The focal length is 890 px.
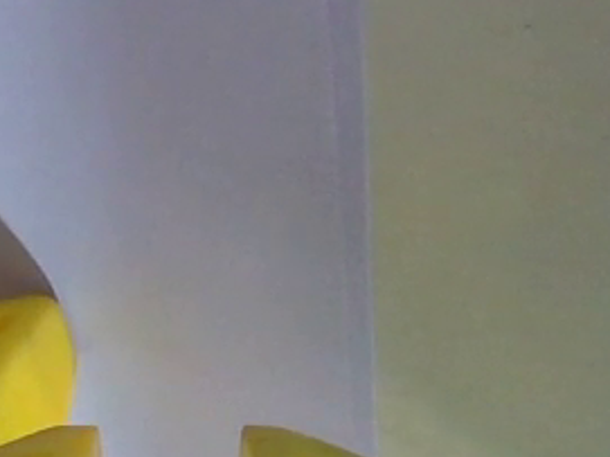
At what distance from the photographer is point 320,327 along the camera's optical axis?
0.10 m

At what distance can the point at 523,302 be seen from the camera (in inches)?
3.40

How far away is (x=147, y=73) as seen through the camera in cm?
10.1

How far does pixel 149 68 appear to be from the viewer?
0.332 ft

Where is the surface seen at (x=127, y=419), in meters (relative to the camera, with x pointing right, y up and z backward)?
(-0.029, -0.032, -0.146)

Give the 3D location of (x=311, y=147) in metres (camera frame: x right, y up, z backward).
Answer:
(0.001, 0.008, -0.092)

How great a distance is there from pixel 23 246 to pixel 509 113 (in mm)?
90

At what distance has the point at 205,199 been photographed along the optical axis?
106 mm

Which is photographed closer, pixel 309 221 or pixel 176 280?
pixel 309 221

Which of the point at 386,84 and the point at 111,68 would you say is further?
the point at 111,68

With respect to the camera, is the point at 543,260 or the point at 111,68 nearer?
the point at 543,260

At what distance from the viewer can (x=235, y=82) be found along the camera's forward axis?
0.09 metres

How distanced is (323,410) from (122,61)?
0.05 metres

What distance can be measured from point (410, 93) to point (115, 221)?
0.05 m

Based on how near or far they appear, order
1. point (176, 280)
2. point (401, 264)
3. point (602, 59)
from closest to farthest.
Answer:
point (602, 59) → point (401, 264) → point (176, 280)

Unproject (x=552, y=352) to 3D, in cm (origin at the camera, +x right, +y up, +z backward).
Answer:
(2.2, -1.1, -8.7)

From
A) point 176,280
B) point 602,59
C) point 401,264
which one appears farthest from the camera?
point 176,280

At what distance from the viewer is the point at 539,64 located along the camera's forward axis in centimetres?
7.3

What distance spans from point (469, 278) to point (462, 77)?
0.068 ft

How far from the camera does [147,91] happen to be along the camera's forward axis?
103mm

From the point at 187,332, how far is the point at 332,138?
44 millimetres

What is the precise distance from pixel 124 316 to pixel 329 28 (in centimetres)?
6.4

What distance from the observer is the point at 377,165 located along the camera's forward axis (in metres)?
0.09
